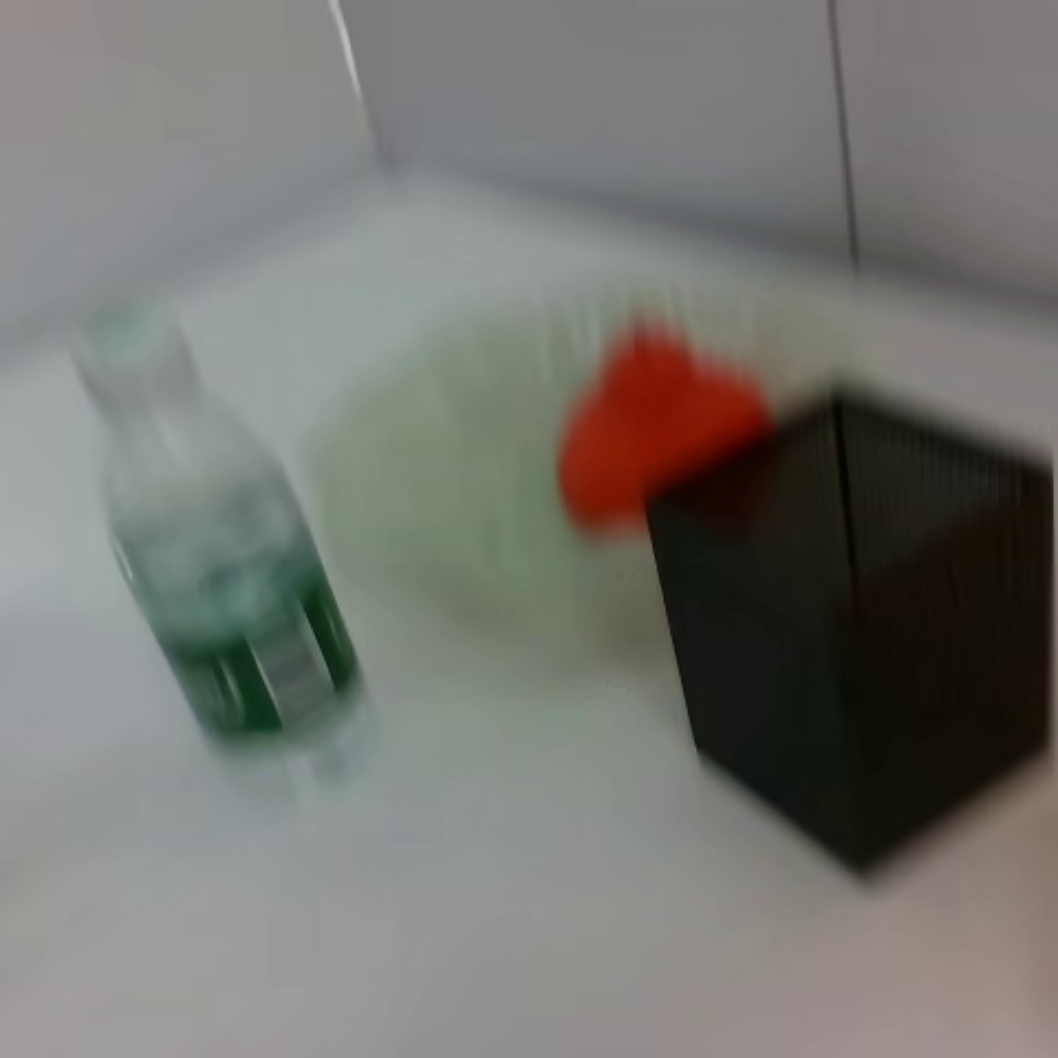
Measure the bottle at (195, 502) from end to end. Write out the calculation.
Real size ≈ 13.8 cm
Opposite edges: (118, 323), (292, 728)
Size in pixels = √((292 − 118)² + (728 − 323)²) = 441 px
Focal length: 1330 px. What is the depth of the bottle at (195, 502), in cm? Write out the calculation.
Distance from the camera = focal length × real size ÷ size in pixels = 1330 × 13.8 ÷ 441 = 41.6 cm
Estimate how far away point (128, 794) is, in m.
0.48
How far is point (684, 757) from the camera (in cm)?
42.2
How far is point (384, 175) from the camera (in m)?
1.00
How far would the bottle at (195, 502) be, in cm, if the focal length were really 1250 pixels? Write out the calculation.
Distance from the camera = focal length × real size ÷ size in pixels = 1250 × 13.8 ÷ 441 = 39.1 cm
